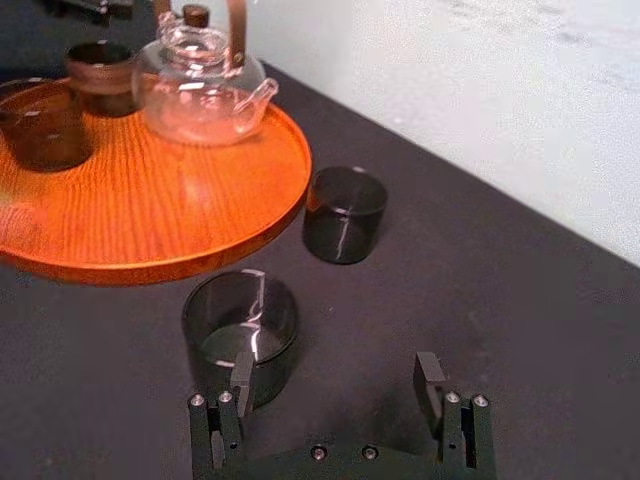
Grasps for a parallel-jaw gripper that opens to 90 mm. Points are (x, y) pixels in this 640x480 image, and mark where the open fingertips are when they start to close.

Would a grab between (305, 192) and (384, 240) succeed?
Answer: Yes

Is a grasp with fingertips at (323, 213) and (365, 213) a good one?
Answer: No

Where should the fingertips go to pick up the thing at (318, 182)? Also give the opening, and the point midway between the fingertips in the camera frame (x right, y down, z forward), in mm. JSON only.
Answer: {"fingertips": [[294, 201], [392, 226]], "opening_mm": 86, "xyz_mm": [18, -28, 338]}

